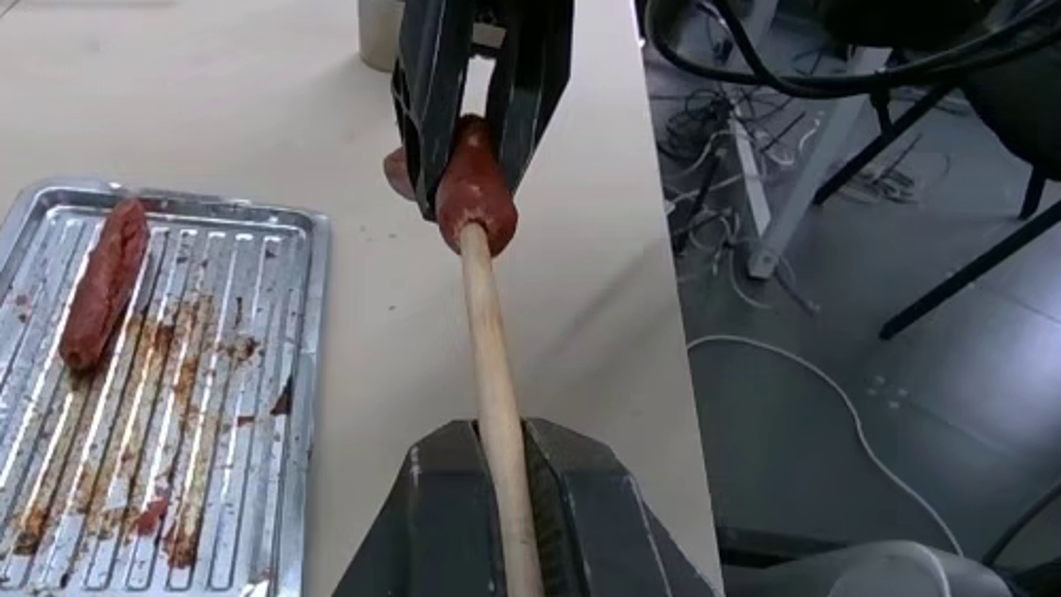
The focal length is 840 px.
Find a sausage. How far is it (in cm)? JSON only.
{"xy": [107, 283], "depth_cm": 32.9}
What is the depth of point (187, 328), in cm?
33.5
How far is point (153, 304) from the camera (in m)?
0.340
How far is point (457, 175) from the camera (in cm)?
17.7
